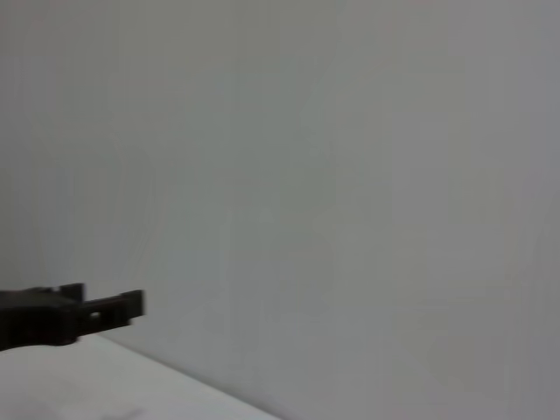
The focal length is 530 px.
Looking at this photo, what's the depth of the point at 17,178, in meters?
0.820 meters

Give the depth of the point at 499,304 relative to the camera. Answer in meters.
0.412 meters

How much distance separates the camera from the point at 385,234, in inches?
18.1 inches

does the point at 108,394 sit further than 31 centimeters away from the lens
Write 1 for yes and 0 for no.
1

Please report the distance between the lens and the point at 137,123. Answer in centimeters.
64.0 centimeters

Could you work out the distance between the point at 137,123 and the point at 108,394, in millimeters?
315 millimeters

